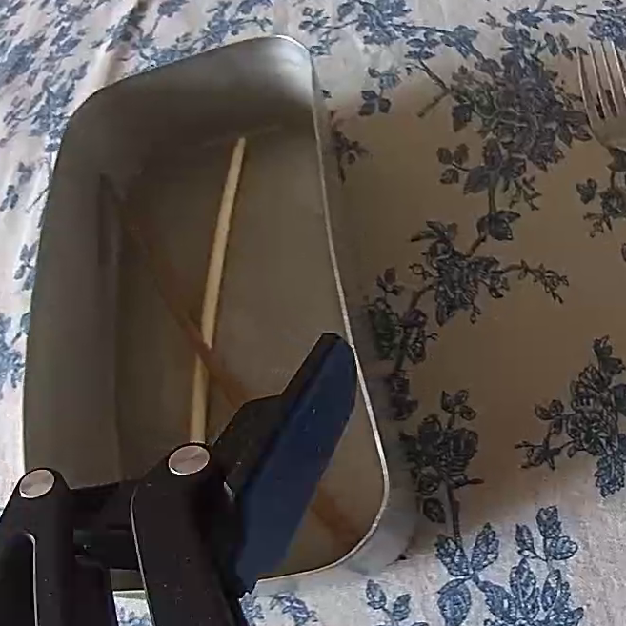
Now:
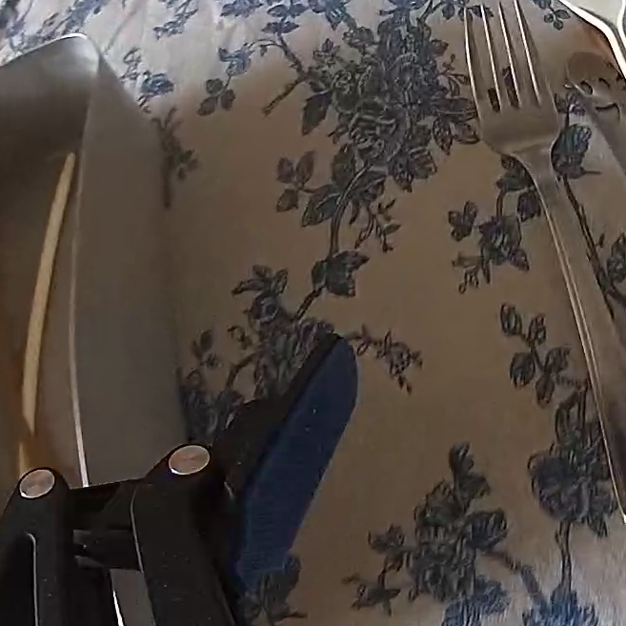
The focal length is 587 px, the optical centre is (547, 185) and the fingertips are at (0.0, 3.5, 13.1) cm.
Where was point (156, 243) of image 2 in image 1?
[339, 205]
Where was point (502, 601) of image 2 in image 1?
out of view
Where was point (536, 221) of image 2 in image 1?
out of view
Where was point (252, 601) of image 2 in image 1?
[431, 477]
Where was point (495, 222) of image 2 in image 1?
[611, 191]
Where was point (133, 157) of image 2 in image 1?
[325, 140]
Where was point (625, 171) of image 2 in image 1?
out of view
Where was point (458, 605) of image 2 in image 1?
[607, 458]
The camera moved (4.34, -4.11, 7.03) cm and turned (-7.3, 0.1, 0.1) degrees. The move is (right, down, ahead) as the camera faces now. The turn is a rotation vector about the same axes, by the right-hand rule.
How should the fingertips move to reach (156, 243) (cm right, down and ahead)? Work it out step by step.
Same point in image 1: (339, 205)
Lens distortion: too large to triangulate
Estimated depth ≈ 16.1 cm
Right of the camera ≈ -12.8 cm
Down from the camera ≈ 1.9 cm
From the fingertips = (right, down, depth) - fingertips = (-12.8, 1.9, 16.1) - (0.0, 3.5, 13.1) = (-12.8, -1.6, 3.0) cm
Would the fingertips close on that exact spot? no
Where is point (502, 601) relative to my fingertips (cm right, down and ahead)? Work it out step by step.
Same point in image 1: out of view, so can't triangulate
Estimated depth ≈ 12.5 cm
Right of the camera ≈ -1.2 cm
Down from the camera ≈ 10.9 cm
From the fingertips = (right, down, depth) - fingertips = (-1.2, 10.9, 12.5) - (0.0, 3.5, 13.1) = (-1.2, 7.4, -0.6) cm
Would the fingertips close on that exact spot? no
